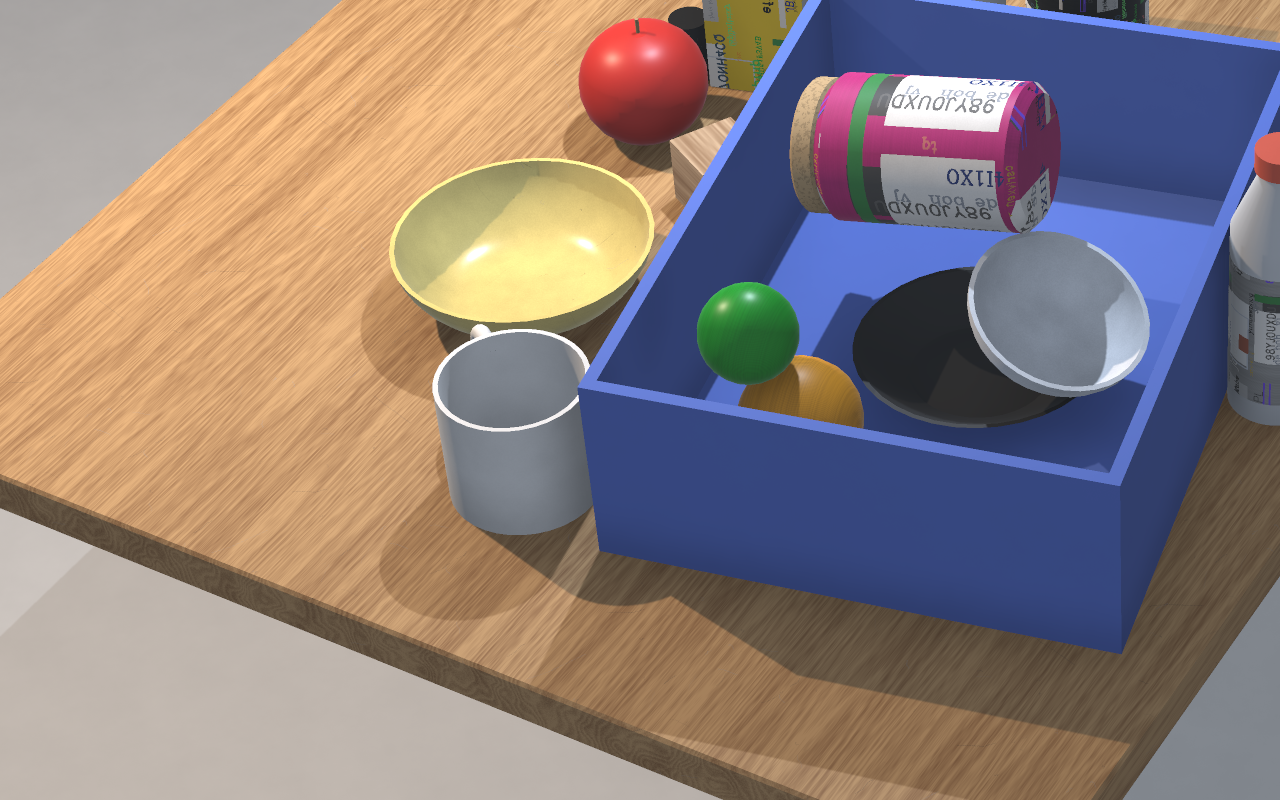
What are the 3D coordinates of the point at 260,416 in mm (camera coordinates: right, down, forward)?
(-224, 10, 2134)

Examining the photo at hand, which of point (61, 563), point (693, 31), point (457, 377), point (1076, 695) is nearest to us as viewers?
point (1076, 695)

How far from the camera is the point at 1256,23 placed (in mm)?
2344

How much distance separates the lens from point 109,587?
304.4 centimetres

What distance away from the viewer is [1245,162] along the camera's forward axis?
80.15 inches

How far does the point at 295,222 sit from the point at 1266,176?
0.644 m

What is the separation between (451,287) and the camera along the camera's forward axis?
2.200 metres

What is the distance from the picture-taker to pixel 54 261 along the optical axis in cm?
226.8

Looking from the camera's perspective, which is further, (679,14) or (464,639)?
(679,14)

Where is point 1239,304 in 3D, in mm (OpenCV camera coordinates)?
(333, -53, 2004)

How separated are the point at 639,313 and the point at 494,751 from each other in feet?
3.061

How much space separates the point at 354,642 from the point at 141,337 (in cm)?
29.7

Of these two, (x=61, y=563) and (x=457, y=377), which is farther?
(x=61, y=563)

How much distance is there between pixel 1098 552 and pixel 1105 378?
18.9 centimetres

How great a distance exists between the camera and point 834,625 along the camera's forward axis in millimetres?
1954

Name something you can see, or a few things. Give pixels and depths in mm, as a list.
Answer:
- jar (926, 151): 2029 mm
- bowl (523, 245): 2228 mm

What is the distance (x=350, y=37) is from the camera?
7.967ft

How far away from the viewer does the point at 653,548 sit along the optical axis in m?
1.999
